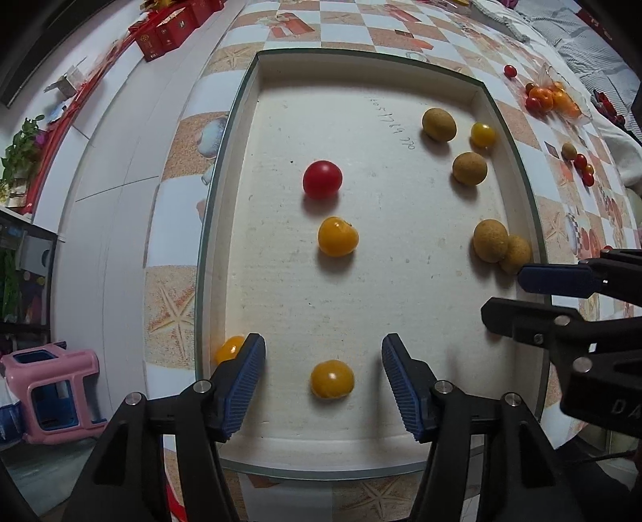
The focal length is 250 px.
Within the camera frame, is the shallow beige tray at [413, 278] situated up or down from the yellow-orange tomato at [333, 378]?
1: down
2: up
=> 2
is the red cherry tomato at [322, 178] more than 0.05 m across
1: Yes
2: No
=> 2
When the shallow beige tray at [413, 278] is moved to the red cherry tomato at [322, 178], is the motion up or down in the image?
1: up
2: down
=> 1
